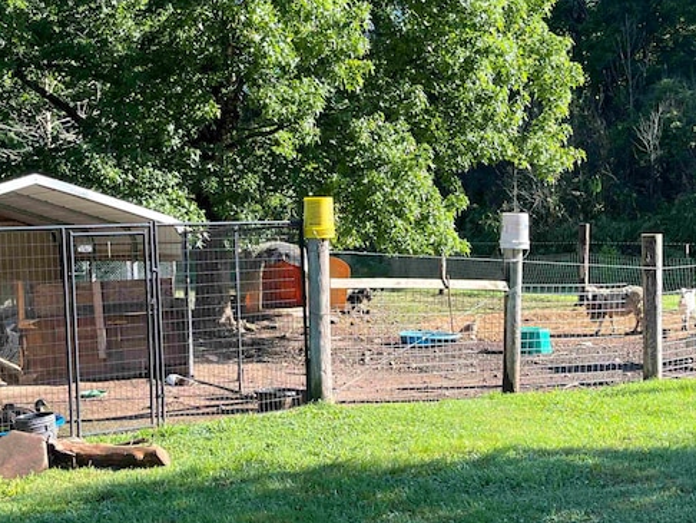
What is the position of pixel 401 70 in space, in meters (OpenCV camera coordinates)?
(0.97, -3.45, 16.60)

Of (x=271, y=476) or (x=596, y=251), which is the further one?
(x=596, y=251)

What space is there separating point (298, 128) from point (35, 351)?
5.38m

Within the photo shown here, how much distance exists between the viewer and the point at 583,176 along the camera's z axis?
4301cm

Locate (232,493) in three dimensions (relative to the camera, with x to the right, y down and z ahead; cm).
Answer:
(-76, 152, 595)

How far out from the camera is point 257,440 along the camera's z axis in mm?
7709

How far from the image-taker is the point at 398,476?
20.2ft

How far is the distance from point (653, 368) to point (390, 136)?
627 centimetres

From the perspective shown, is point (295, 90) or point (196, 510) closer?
point (196, 510)

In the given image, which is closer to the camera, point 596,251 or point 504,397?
point 504,397

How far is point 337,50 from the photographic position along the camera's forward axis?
13.9 meters

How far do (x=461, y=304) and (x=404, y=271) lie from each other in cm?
996

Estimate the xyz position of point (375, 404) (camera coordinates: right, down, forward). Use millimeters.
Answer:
(294, 1511, 9617)

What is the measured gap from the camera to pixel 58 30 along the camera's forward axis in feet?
45.5

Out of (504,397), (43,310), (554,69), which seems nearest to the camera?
(504,397)

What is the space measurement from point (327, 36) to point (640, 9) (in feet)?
121

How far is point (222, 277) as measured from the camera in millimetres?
14408

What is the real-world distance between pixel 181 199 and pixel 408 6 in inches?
219

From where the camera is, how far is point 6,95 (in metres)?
15.8

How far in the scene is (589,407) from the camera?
343 inches

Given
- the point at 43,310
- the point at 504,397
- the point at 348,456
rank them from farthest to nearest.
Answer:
the point at 43,310 > the point at 504,397 > the point at 348,456

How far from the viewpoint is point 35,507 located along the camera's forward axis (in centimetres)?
578

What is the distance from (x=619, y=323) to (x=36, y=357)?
1126 centimetres
